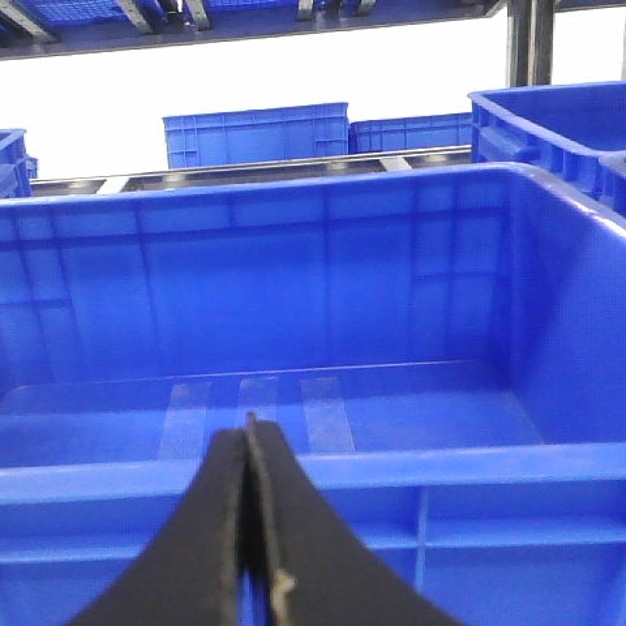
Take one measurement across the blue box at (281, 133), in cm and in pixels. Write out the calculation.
Actual span ≈ 41.9 cm
Edge pixels: (167, 143), (348, 128)
Span in the image = √((348 - 167)² + (143 - 128)²) = 182 px
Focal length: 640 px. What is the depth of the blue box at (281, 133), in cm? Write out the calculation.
Distance = focal length · actual span / span in the image = 640 · 41.9 / 182 = 147.3 cm
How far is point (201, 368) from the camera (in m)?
0.53
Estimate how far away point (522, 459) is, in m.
0.18
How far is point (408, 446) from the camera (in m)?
0.44
